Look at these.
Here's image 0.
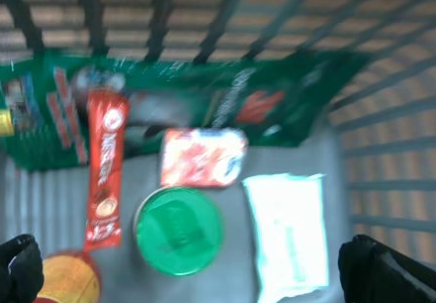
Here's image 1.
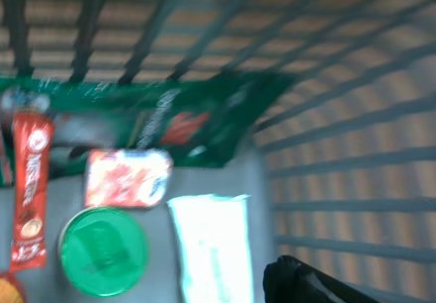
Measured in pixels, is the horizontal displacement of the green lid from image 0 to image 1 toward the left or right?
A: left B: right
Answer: A: left
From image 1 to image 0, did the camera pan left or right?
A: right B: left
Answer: B: left
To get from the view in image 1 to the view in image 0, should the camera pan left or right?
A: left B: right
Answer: A: left
